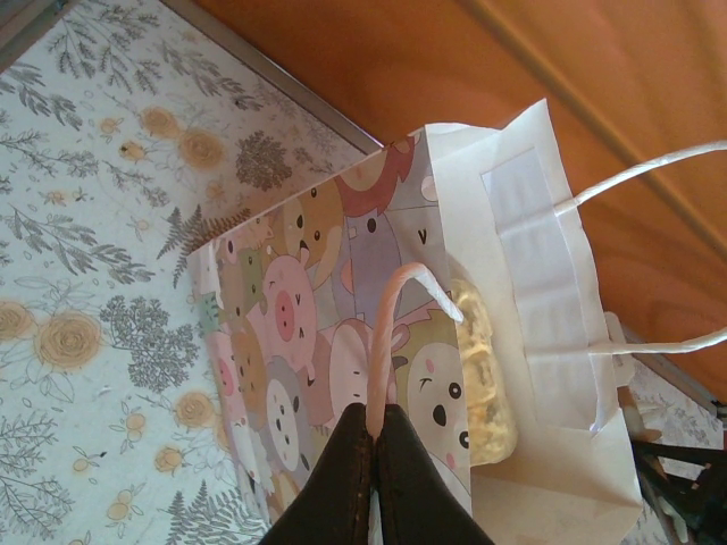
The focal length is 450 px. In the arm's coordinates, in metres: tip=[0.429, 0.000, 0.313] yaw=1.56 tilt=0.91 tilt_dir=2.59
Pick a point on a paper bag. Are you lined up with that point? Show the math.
Paper bag: pixel (545, 261)
Where the gripper would land if lowered straight down: (156, 409)
Offset right in the picture ≈ 0.133 m
Offset up in the picture ≈ 0.071 m
Picture right, in the arm's axes = (cos(yaw), sin(yaw)) = (cos(1.56), sin(1.56)) = (0.011, 1.000)
Picture up, in the arm's axes = (-sin(yaw), cos(yaw)) = (-1.000, 0.011)
Move = offset right * picture right + offset up * picture up = 0.133 * (0.011, 1.000) + 0.071 * (-1.000, 0.011) = (-0.070, 0.134) m
New position = tip + move = (0.429, 0.000) + (-0.070, 0.134) = (0.359, 0.134) m
Distance to move = sqrt((-0.070)^2 + 0.134^2) = 0.151 m
Lined up (within 0.02 m)? 0.151 >= 0.02, so no
